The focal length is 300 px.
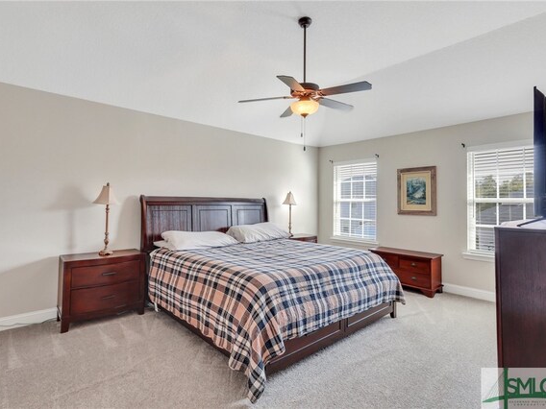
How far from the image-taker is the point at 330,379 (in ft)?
7.26

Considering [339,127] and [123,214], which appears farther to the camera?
[339,127]

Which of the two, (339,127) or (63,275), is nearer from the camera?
(63,275)

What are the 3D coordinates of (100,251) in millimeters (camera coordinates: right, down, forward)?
(-2056, 555, 3518)

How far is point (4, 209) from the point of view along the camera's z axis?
3.03 m

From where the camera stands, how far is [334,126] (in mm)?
5289

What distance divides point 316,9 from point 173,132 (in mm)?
2589

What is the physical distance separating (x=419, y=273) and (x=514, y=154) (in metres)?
1.99

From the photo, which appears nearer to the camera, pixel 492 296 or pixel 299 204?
pixel 492 296

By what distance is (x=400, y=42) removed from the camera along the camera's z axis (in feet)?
9.73

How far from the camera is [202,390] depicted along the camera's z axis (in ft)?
6.83

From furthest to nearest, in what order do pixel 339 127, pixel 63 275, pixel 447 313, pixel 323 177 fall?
1. pixel 323 177
2. pixel 339 127
3. pixel 447 313
4. pixel 63 275

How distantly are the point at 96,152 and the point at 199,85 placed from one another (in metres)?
1.50

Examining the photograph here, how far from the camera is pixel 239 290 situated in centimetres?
228

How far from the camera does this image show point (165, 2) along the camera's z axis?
241cm

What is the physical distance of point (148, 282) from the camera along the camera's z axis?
3.63 meters

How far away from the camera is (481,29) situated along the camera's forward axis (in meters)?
2.78

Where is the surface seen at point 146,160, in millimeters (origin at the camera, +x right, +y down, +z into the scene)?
(-1711, -592, 3998)

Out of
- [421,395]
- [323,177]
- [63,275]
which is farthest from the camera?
[323,177]

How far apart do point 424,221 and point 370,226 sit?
39.5 inches

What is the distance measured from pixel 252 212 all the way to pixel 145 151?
195 cm

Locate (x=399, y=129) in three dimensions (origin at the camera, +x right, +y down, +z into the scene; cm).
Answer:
(207, -123, 485)

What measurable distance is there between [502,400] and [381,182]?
4.12 meters
